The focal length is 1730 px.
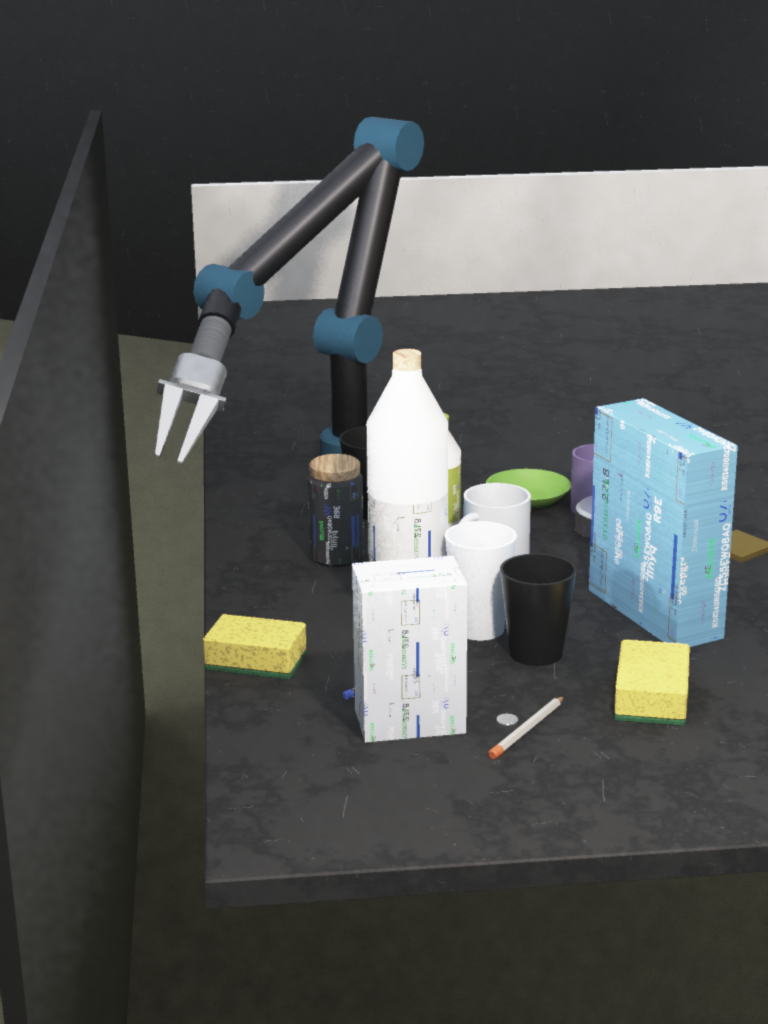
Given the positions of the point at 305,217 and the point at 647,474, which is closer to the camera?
the point at 647,474

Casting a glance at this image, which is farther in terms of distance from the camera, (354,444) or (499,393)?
(499,393)

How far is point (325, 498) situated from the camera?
6.722ft

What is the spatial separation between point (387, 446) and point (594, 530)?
291 mm

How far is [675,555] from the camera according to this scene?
1.839 metres

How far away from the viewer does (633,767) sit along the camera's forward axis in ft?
5.411

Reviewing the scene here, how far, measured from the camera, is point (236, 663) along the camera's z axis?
183.0cm

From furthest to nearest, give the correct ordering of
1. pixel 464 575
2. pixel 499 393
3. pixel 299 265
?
pixel 299 265, pixel 499 393, pixel 464 575

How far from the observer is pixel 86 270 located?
2.550 meters

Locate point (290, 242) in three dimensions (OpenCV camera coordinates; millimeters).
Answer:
(-125, -362, 2321)

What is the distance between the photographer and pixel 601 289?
3247mm

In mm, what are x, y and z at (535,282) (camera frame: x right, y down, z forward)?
(284, -430, 3237)

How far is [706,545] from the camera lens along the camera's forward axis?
6.036 ft

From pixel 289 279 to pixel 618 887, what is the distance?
123.7cm

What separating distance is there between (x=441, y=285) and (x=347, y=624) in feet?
4.592

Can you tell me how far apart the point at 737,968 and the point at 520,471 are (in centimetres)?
96.3

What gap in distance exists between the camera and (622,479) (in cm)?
190.7
